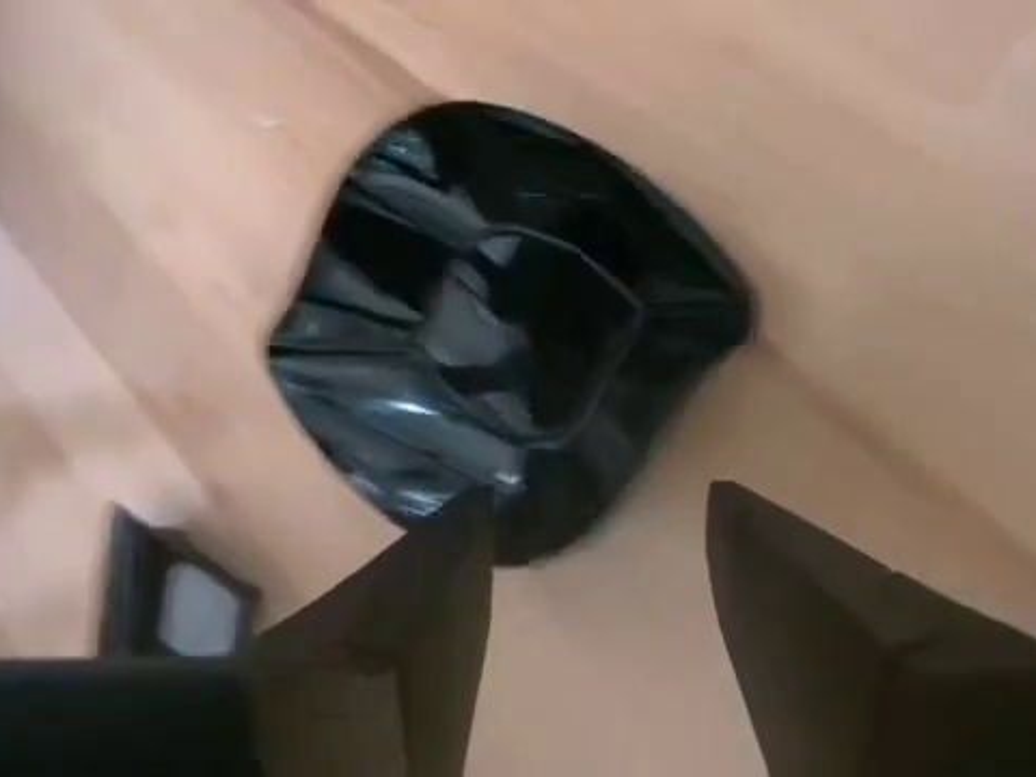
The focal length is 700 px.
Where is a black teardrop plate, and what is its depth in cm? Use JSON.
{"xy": [605, 301], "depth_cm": 11.7}
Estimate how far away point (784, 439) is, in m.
0.128
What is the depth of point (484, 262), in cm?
12.0
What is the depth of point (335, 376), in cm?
13.8
